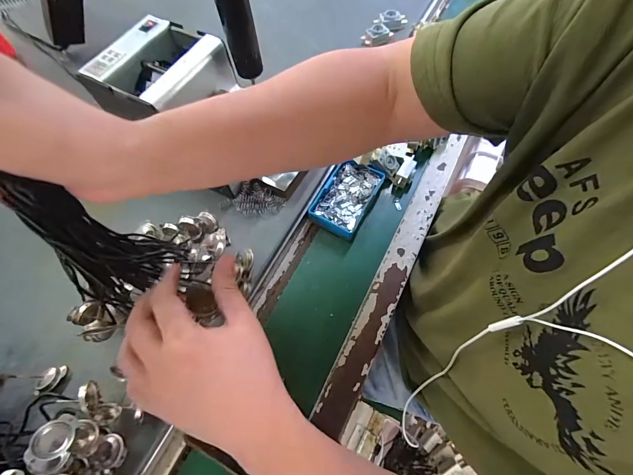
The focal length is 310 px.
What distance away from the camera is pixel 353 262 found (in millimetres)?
435

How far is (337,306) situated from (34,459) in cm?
31.0

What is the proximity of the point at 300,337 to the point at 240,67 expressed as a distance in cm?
33.6

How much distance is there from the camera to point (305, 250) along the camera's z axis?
44.3 cm

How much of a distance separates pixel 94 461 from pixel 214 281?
0.708 feet

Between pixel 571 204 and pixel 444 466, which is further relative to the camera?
pixel 444 466

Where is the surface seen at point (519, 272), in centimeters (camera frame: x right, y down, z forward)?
(15.2, 2.6, 23.5)

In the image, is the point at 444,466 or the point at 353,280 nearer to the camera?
the point at 353,280

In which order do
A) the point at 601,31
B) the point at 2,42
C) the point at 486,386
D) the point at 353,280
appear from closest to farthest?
the point at 601,31
the point at 486,386
the point at 353,280
the point at 2,42

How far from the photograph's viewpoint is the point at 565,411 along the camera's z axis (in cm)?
18.8

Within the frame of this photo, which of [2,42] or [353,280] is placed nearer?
[353,280]

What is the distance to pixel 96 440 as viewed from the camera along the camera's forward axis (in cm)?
28.2

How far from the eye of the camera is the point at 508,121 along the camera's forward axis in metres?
0.244

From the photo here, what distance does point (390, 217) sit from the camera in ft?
1.532

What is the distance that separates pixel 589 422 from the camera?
17.4 cm

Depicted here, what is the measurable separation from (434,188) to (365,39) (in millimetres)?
301

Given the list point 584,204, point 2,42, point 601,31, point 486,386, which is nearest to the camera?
point 601,31

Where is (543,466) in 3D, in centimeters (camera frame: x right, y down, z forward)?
(15.0, 15.2, 20.8)

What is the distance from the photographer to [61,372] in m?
0.354

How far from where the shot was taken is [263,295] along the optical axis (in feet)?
1.371

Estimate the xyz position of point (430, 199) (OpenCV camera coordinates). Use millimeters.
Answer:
(170, -57, 469)

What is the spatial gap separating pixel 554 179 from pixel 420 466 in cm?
63.4

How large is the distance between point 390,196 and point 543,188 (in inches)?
10.47
